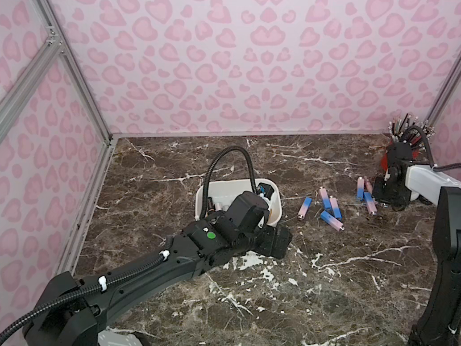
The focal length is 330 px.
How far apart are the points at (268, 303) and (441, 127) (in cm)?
87.1
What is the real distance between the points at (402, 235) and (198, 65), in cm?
80.8
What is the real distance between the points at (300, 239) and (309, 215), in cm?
8.7
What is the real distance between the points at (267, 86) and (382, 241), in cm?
60.3
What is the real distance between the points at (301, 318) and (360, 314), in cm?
14.8
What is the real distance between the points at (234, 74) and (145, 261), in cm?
73.5
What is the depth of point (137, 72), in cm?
107.4
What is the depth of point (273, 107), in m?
1.19
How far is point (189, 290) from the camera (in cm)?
87.6
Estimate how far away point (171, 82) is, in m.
1.11
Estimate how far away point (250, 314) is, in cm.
83.7
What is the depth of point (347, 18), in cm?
95.0
